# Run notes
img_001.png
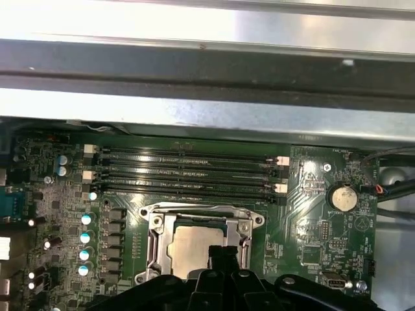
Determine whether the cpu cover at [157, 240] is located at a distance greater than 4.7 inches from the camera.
Yes
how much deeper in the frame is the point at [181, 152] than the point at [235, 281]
About 4.0 inches
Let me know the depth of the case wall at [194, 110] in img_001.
About 2.4 inches
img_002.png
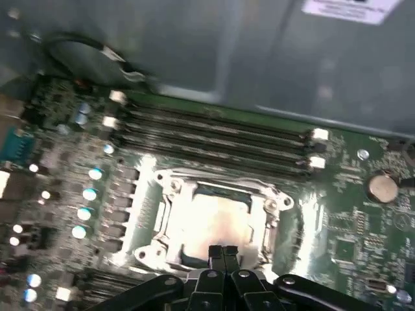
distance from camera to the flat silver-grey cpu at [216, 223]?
About 6.9 inches
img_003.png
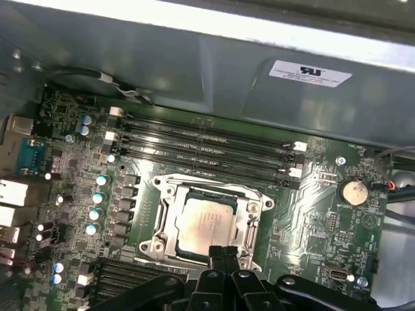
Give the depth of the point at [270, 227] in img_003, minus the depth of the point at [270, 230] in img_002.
1.4 inches
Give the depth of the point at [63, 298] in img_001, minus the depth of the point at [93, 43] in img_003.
3.5 inches
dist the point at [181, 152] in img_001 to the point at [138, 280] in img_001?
About 4.4 inches
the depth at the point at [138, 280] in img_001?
About 8.3 inches
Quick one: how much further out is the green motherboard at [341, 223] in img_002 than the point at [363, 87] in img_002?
About 1.6 inches
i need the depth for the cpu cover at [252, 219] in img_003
About 8.1 inches
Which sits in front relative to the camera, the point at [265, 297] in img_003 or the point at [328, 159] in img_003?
The point at [265, 297] in img_003
